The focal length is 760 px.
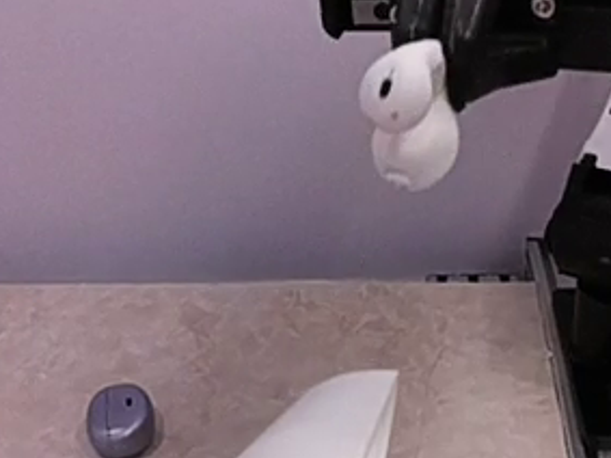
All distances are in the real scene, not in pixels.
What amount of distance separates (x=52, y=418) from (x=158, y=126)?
0.319 meters

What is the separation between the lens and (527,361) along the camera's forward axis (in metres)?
0.546

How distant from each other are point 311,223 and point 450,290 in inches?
6.61

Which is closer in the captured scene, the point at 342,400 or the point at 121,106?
the point at 342,400

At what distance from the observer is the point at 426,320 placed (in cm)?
61.6

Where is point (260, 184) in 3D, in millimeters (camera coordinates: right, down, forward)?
(-45, -44, 754)

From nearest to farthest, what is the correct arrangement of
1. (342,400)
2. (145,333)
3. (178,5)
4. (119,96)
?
1. (342,400)
2. (145,333)
3. (178,5)
4. (119,96)

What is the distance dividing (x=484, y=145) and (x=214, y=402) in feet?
1.141

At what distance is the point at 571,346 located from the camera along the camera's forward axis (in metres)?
0.537

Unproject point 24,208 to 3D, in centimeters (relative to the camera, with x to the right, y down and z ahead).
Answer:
(-31.2, -2.6, 81.1)

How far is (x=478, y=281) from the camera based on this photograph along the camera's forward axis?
26.34 inches

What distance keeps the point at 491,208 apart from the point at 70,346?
0.411 m

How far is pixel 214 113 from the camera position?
0.733m

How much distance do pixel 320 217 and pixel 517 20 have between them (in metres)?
0.564

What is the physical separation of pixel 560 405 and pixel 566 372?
0.037 metres

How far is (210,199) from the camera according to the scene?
0.770 meters

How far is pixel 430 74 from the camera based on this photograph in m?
0.135

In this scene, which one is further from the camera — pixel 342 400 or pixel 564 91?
pixel 564 91

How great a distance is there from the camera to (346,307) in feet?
2.124

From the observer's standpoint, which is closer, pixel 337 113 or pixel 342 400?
pixel 342 400

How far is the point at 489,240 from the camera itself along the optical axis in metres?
0.737

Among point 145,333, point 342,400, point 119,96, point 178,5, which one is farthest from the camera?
point 119,96

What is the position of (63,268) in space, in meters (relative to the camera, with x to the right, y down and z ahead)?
(-0.273, 0.041, 0.833)
